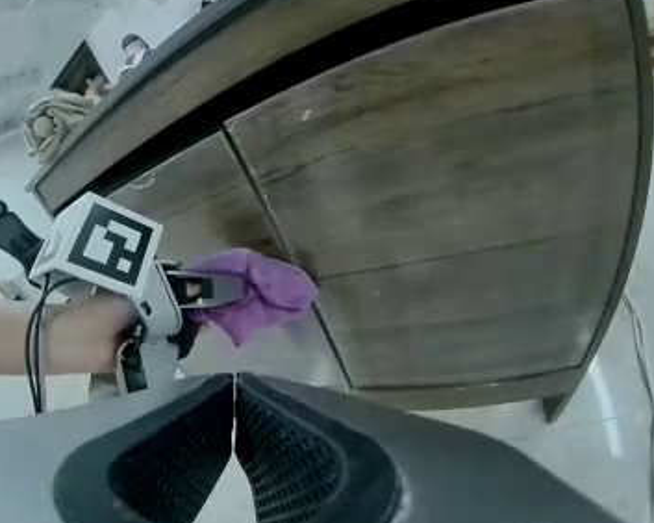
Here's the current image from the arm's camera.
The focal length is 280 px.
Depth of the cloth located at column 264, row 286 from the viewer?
11.6 inches.
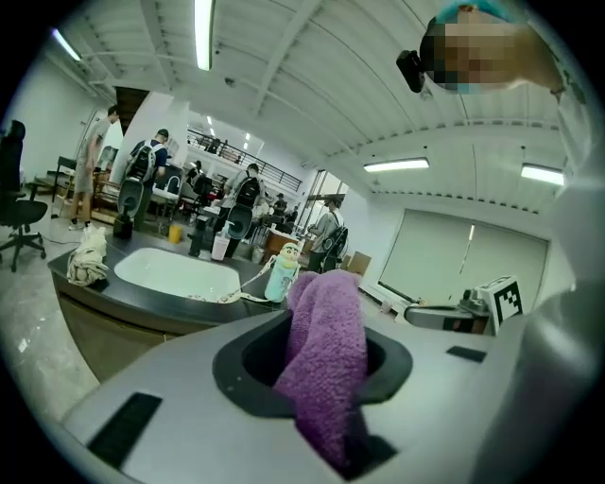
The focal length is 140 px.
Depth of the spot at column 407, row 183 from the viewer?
107.3 inches.
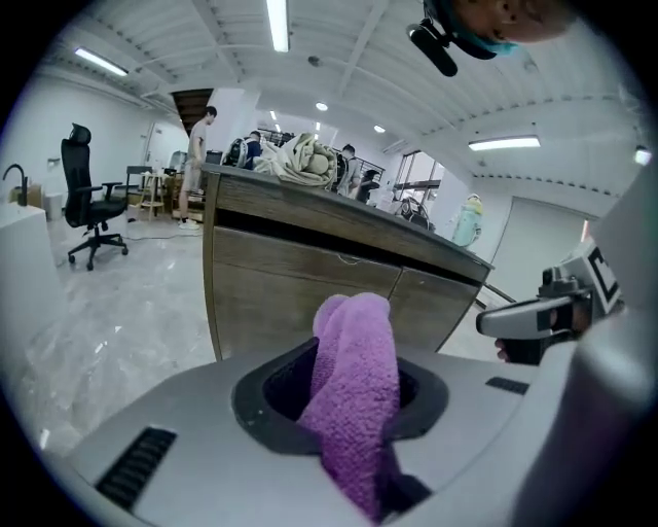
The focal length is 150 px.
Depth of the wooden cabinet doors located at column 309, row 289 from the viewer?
11.5 inches.
